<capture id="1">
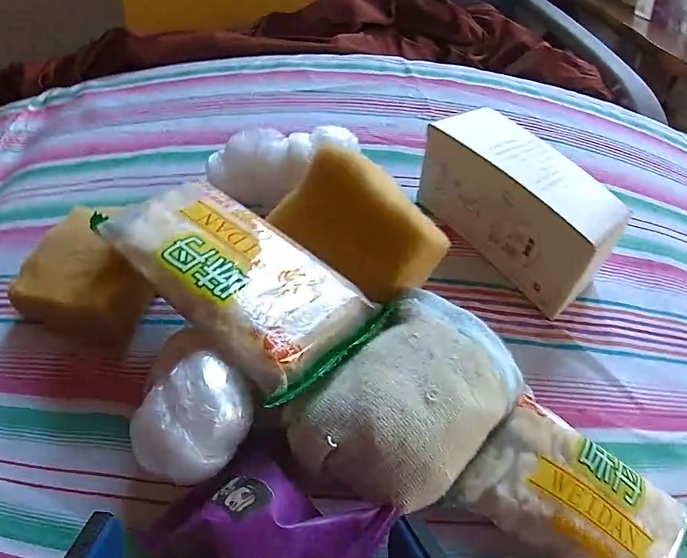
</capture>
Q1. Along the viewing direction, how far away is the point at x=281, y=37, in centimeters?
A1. 46.4cm

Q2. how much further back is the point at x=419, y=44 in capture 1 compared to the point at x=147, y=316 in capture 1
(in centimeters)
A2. 31.3cm

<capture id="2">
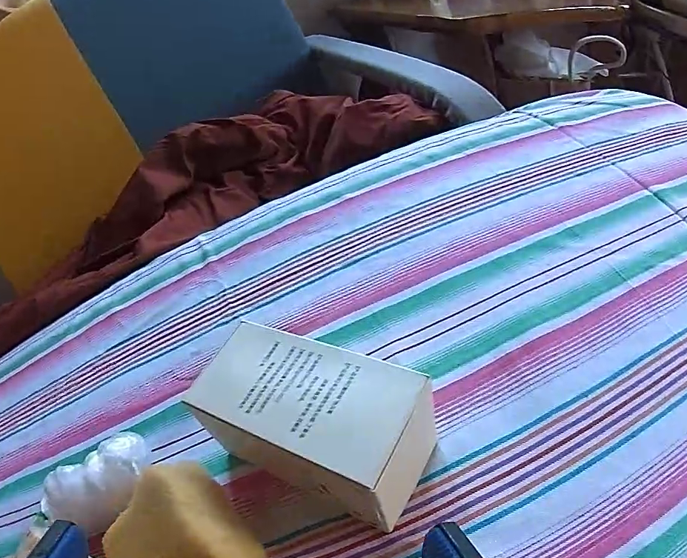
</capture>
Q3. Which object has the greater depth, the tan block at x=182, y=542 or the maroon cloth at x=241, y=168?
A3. The maroon cloth

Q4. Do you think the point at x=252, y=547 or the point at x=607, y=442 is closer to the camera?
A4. The point at x=252, y=547

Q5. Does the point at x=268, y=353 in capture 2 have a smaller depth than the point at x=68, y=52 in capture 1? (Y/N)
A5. Y

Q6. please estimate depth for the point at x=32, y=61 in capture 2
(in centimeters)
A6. 63.2cm

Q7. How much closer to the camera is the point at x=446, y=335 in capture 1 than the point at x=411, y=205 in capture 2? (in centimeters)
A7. 18.9cm

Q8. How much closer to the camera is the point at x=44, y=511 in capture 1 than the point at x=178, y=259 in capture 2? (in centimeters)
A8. 22.9cm

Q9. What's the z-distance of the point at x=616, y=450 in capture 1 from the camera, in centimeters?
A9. 16.2cm

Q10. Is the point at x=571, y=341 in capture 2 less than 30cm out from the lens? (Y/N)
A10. Y

